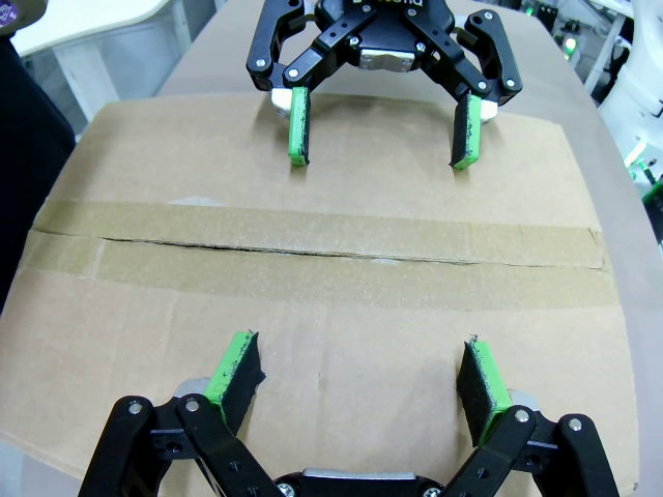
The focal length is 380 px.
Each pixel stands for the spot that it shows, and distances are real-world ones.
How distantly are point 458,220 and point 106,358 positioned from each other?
194mm

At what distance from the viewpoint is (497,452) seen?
0.08m

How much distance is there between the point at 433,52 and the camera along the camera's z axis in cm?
20.2

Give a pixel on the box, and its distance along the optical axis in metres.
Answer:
(312,301), 0.168 metres

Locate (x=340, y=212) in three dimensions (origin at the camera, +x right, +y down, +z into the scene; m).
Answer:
(0.005, -0.022, 0.199)

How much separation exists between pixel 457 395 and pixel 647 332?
0.25m

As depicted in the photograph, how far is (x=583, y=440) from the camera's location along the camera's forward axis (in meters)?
0.08

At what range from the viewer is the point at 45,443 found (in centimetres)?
12.5

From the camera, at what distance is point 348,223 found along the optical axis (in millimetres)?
196

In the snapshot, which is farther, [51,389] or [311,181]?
[311,181]

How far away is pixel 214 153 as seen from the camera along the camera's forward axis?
21.5 centimetres

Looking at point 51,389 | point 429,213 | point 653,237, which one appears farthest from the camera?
point 653,237

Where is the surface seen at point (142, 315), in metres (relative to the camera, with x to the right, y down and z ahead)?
(-0.089, 0.029, 0.161)

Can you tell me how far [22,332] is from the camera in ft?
0.49

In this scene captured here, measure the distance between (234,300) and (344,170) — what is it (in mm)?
99

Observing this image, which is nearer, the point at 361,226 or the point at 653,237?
the point at 361,226

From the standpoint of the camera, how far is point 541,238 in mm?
195

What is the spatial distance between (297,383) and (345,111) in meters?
0.18
